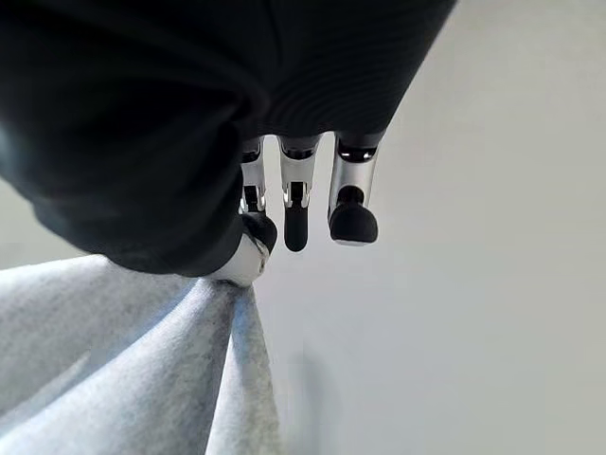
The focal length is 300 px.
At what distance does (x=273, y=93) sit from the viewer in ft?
0.239

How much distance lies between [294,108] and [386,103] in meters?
0.028

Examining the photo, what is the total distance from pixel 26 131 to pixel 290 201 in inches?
5.13

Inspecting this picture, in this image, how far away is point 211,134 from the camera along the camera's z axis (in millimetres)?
61

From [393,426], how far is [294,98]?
0.419 metres

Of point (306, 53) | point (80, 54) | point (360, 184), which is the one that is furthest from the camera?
point (360, 184)

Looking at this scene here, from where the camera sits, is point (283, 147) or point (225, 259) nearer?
point (225, 259)

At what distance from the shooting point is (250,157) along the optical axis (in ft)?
0.458

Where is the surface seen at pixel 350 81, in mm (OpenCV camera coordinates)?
(16, -40, 75)

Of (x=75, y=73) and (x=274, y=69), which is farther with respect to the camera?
(x=274, y=69)

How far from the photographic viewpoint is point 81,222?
0.063m

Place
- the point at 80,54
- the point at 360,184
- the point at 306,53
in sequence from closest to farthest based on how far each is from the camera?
the point at 80,54
the point at 306,53
the point at 360,184

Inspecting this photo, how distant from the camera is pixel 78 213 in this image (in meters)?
0.061

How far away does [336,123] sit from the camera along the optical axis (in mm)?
92

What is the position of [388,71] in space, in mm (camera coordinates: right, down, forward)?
(25, -42, 74)

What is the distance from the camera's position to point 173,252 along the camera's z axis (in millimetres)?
79

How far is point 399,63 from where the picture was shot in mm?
74

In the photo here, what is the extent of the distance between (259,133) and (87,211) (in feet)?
0.175

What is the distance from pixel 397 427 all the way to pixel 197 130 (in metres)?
0.431

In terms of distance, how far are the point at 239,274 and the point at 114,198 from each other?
0.243ft

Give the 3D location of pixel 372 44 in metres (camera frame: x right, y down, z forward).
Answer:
(0.018, -0.043, 0.065)

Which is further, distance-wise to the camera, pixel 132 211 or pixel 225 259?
pixel 225 259

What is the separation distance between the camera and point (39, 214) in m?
0.069
